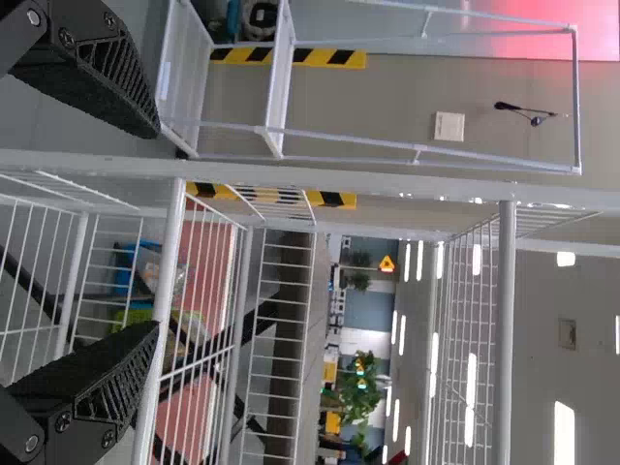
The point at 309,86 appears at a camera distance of 1.71 metres.
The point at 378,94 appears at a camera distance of 1.66 metres.
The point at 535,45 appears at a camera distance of 1.63 metres.
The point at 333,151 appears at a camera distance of 1.62 metres.
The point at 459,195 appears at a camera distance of 0.29 metres.
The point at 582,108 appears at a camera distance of 1.55 metres.
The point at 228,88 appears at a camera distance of 1.75 metres.
